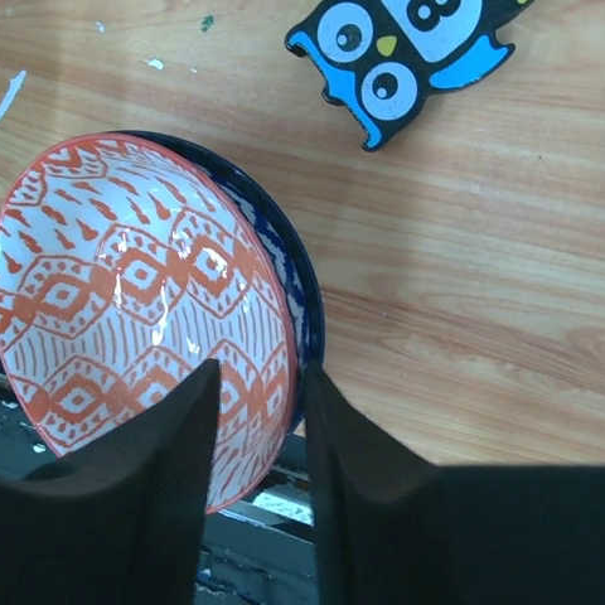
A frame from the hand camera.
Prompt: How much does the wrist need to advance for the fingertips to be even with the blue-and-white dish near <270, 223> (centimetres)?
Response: It's 2.9 centimetres.

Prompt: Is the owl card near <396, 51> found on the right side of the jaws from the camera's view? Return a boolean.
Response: True

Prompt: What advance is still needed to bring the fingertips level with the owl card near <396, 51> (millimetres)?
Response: Estimated 87 millimetres.

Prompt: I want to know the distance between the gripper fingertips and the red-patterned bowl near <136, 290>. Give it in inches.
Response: Approximately 3.0 inches.

